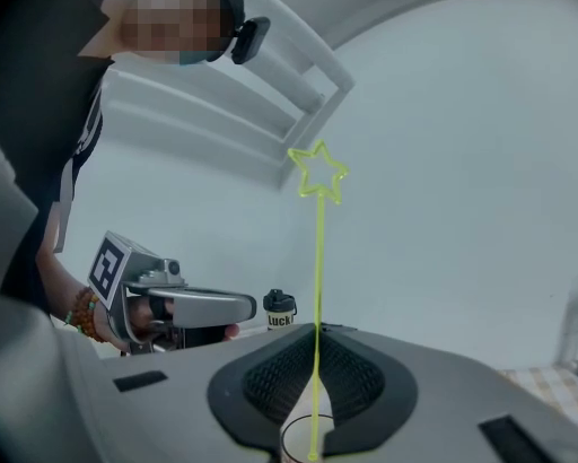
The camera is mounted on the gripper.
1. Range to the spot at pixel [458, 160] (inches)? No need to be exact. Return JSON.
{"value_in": 12}
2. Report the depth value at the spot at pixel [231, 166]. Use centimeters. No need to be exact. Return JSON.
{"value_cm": 83}
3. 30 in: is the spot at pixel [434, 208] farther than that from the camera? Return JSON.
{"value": false}
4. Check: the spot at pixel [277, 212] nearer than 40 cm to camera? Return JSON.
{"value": false}
